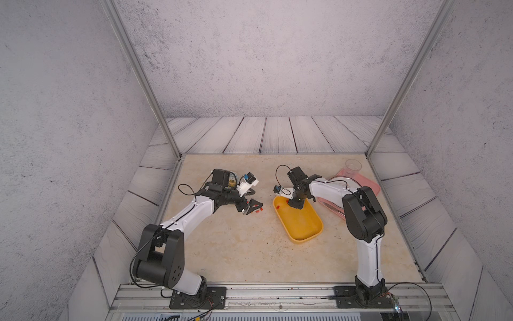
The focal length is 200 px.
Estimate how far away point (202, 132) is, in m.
1.16
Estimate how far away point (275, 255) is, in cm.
85.2
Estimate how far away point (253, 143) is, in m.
1.21
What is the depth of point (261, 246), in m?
0.88
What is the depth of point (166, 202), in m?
1.05
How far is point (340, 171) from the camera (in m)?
1.13
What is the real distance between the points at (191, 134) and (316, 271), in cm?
94.3
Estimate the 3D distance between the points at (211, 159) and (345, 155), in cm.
81.8
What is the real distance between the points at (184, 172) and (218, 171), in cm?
54.4
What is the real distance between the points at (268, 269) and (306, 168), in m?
0.58
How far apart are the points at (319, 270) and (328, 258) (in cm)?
6.6
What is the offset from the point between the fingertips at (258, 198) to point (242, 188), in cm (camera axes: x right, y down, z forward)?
-6.2, -5.1, -7.7
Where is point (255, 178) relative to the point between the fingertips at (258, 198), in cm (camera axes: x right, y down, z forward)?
-1.2, -9.1, -7.9
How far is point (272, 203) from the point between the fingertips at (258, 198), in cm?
12.4
